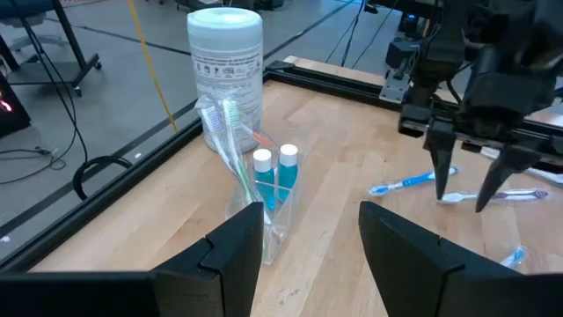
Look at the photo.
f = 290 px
Measure the gap from the fingertips to the white canister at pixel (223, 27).
=> 33.5 centimeters.
How far are the pincers' tips from the toothbrush at pixel (382, 189)?
=> 36.2 centimeters.
